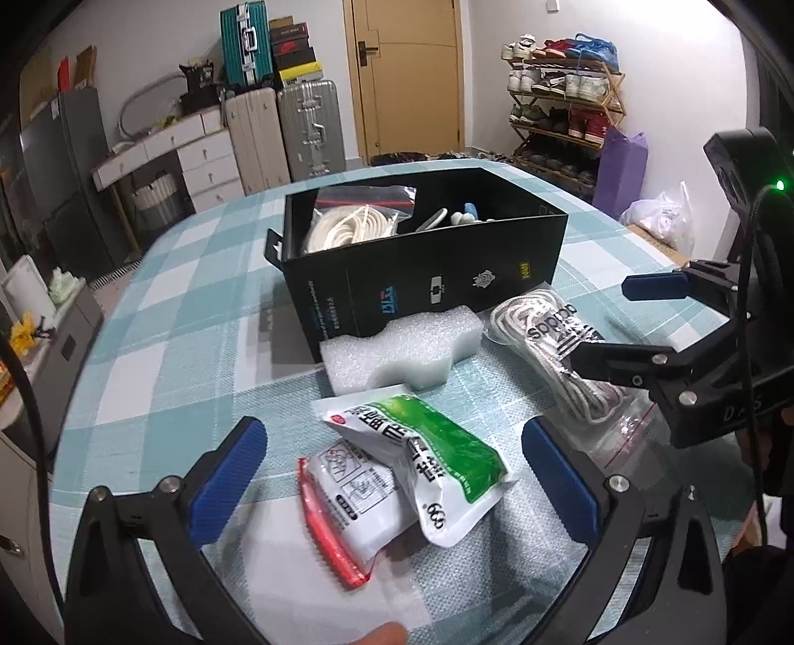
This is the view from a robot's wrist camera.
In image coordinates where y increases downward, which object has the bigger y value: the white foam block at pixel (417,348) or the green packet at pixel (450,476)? the green packet
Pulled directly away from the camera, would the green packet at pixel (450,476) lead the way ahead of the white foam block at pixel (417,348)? no
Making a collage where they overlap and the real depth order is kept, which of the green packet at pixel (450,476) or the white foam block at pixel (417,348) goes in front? the green packet
